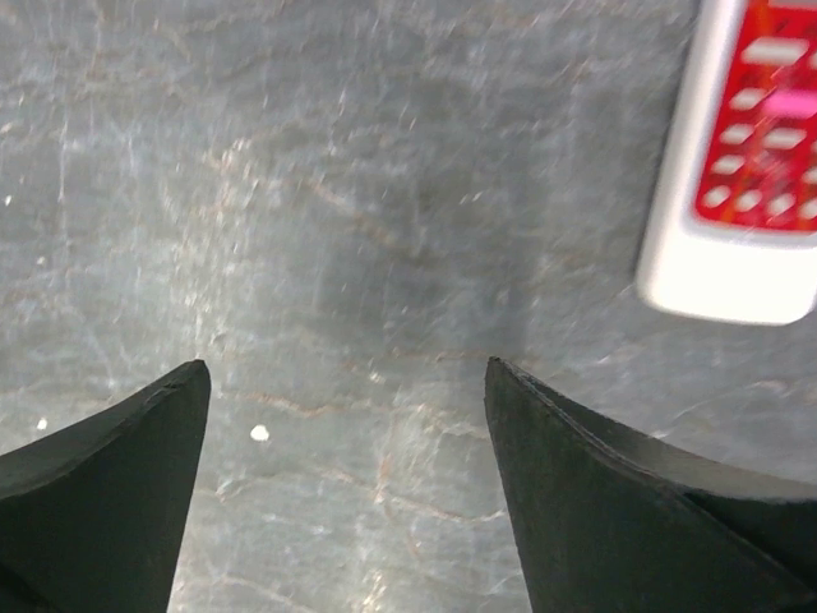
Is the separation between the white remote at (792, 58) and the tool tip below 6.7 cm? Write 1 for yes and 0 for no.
0
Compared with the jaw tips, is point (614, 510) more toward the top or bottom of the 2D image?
bottom
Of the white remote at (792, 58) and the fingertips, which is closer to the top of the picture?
the white remote at (792, 58)
